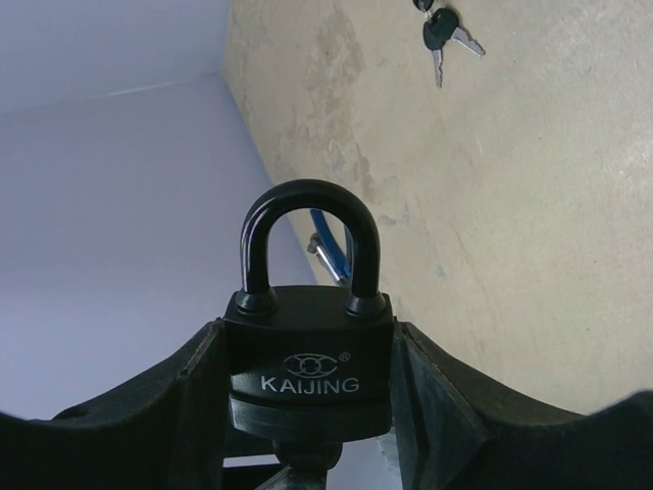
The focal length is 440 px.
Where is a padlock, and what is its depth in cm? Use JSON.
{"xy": [309, 332], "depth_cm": 13.4}
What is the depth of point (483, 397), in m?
0.083
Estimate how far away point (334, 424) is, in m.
0.141
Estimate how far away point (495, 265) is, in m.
0.399
